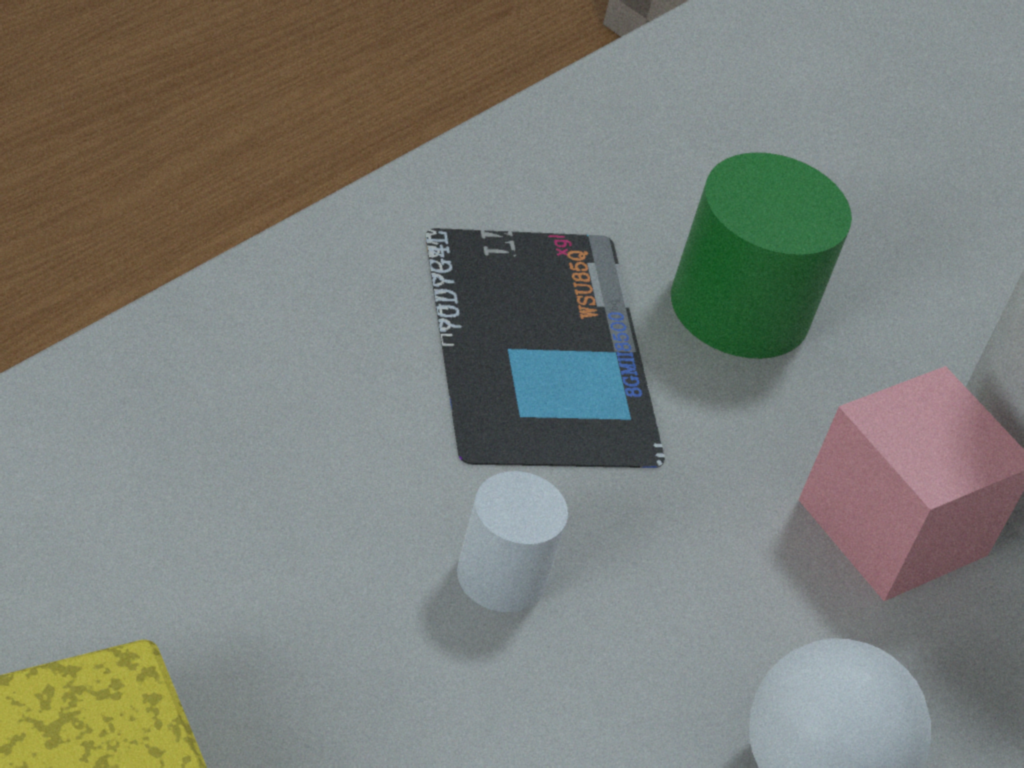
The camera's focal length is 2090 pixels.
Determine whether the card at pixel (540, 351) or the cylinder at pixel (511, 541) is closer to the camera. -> cylinder
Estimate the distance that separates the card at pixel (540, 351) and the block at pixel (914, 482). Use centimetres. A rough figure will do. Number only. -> 11
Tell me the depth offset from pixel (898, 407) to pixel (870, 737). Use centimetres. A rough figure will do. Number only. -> -7
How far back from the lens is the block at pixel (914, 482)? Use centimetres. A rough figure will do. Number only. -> 50
